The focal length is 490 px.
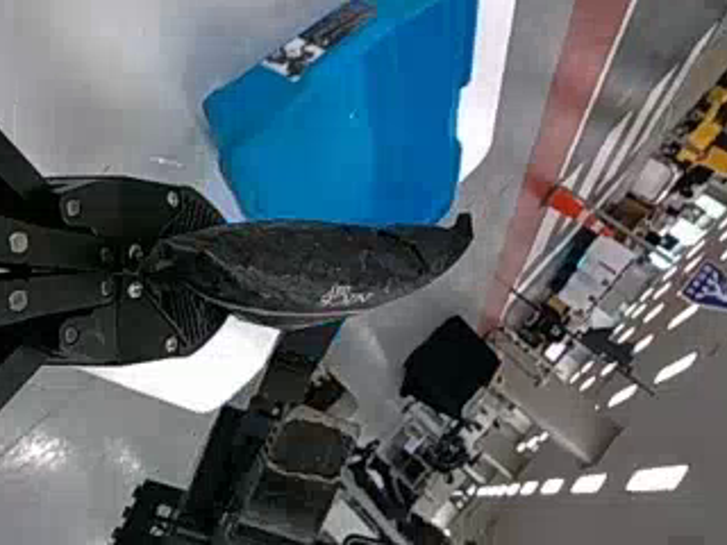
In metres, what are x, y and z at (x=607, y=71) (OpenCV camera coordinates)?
(1.880, -1.550, 3.664)

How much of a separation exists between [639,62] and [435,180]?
4.637m

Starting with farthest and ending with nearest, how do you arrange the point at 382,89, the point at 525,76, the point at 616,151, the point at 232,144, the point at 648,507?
1. the point at 616,151
2. the point at 648,507
3. the point at 525,76
4. the point at 382,89
5. the point at 232,144

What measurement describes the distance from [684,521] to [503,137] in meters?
3.360

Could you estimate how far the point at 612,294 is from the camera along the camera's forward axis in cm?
881.1

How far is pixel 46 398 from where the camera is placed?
5.230ft

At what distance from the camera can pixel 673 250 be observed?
8.825 m

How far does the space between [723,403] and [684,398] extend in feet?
2.994

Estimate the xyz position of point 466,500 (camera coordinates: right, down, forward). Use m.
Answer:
(1.726, 3.808, 8.089)

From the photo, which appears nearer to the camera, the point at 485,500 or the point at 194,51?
the point at 194,51

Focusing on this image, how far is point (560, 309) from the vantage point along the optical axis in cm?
893.2

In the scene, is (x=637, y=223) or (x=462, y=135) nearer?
(x=462, y=135)

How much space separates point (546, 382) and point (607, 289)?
2.344 metres

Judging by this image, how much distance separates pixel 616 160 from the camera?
20.404ft

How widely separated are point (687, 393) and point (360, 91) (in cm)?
643.4

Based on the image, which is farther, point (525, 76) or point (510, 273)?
point (510, 273)

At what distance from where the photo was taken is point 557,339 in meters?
8.627

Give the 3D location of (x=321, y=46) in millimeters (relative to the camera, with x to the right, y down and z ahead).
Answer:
(-28, -153, 333)

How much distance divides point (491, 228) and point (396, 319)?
1.165 metres

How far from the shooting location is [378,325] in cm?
359.3

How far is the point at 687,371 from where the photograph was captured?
589.0 cm

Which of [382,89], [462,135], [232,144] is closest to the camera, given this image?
[232,144]

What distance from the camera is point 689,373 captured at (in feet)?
18.804
